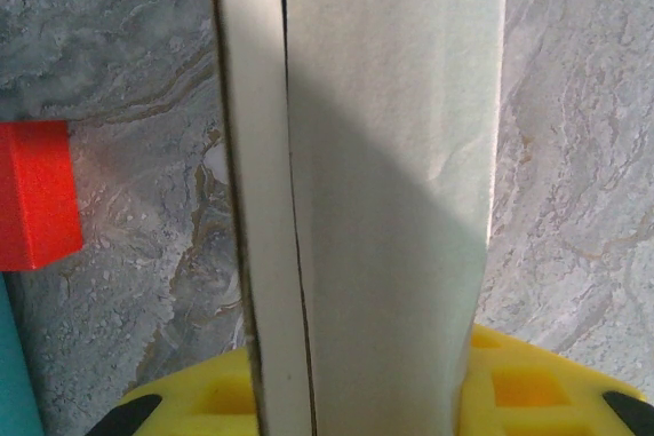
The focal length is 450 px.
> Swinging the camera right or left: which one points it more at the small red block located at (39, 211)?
Left.
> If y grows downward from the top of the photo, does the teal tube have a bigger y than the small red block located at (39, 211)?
Yes.
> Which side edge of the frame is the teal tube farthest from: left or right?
Right.
